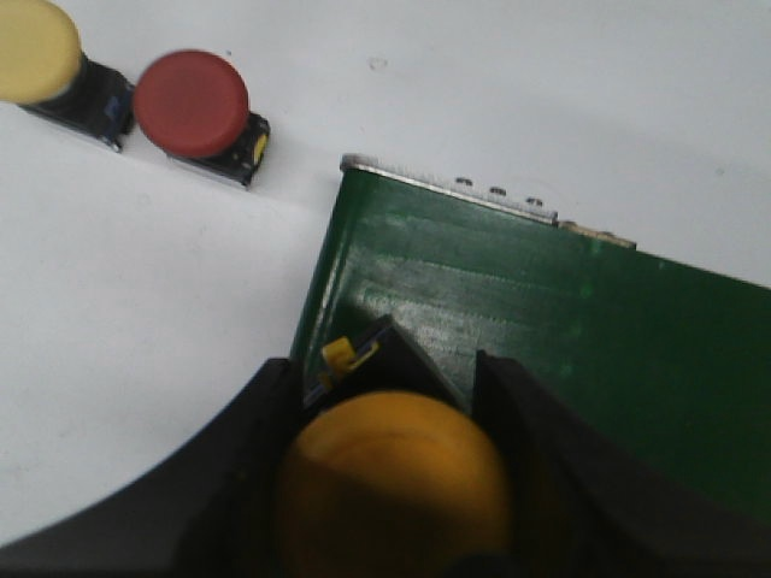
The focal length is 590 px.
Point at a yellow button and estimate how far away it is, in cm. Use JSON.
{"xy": [39, 35], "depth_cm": 20.2}
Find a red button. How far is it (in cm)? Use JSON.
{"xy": [190, 96], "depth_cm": 20.6}
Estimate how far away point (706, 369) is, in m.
0.222
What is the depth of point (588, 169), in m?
0.294
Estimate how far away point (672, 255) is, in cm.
29.5
